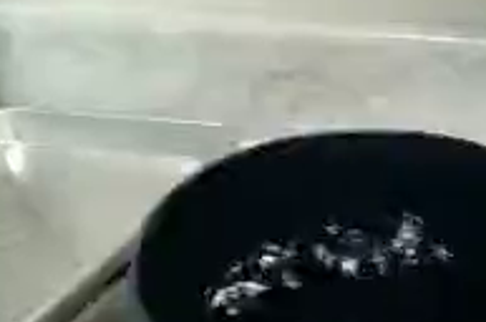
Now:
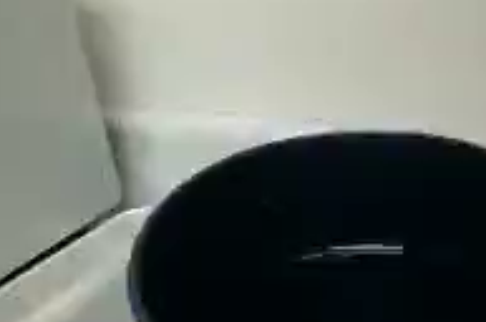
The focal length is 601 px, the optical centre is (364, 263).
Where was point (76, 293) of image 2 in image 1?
out of view
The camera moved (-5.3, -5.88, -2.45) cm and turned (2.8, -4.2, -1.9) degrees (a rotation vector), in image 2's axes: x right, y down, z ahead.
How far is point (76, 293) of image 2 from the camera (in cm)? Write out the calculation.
Same point in image 1: out of view, so can't triangulate
Depth ≈ 47.8 cm
